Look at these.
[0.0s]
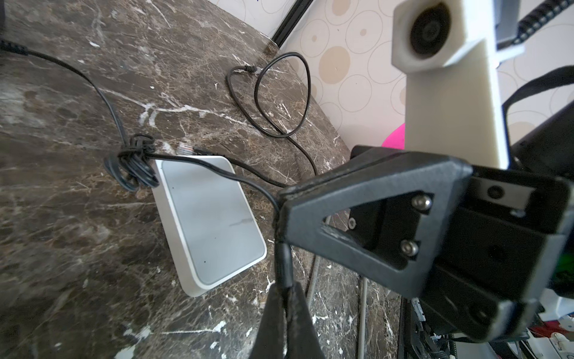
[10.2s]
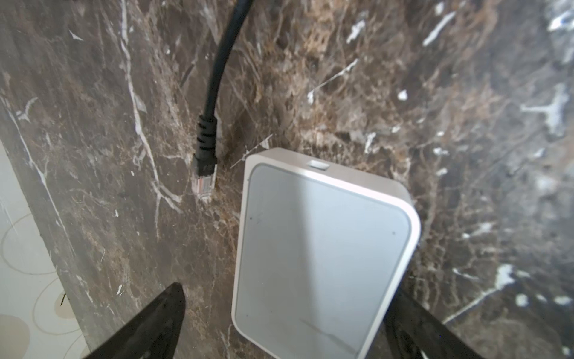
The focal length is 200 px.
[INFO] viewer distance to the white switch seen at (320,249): 0.084 m
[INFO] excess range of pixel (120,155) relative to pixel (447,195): 0.086 m
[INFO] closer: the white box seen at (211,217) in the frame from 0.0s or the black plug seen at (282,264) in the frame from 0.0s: The black plug
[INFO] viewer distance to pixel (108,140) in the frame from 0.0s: 0.161 m
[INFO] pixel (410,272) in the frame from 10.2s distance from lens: 0.092 m
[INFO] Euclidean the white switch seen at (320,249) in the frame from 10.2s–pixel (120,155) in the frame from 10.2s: 0.175 m
